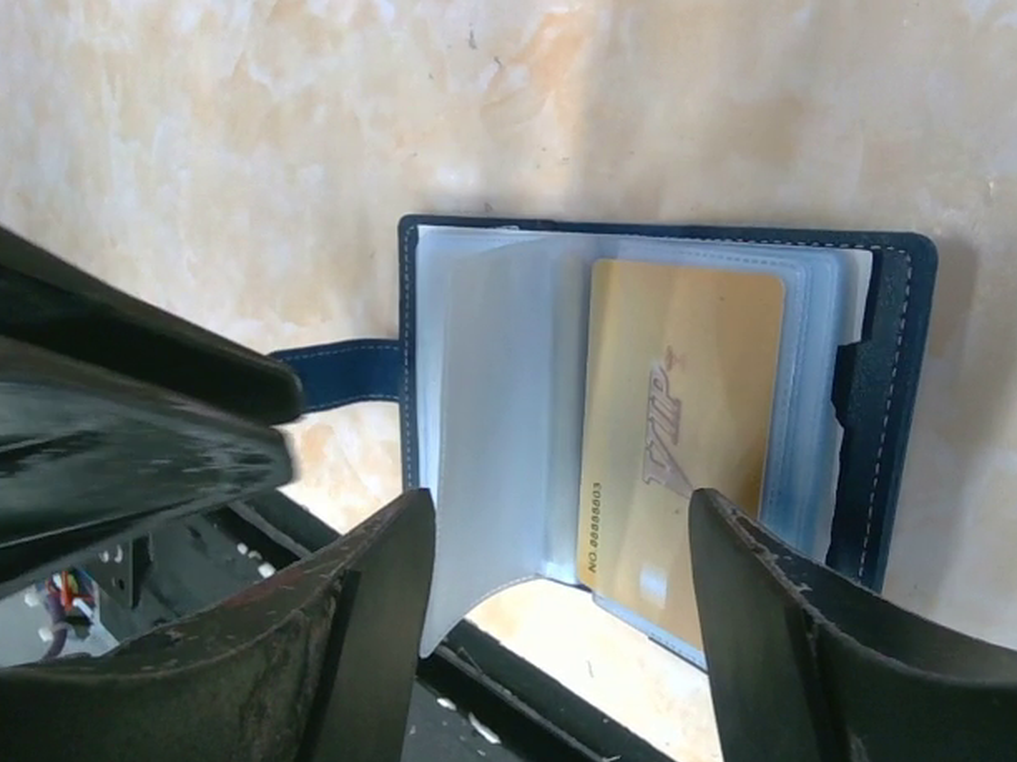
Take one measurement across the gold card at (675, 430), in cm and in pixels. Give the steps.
Physical size ≈ 8.5 cm
Opposite edges: (657, 626), (690, 267)
Apparent size = √((690 − 657)² + (626 − 267)²) = 361 px
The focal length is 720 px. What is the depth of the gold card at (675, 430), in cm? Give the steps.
Distance from the camera = focal length × physical size ÷ apparent size = 720 × 8.5 ÷ 361 = 17.0 cm
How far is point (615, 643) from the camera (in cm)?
20.9
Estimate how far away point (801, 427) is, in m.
0.140
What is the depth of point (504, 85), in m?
0.198
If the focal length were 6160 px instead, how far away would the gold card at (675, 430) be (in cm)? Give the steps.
Distance from the camera = focal length × physical size ÷ apparent size = 6160 × 8.5 ÷ 361 = 145.0 cm
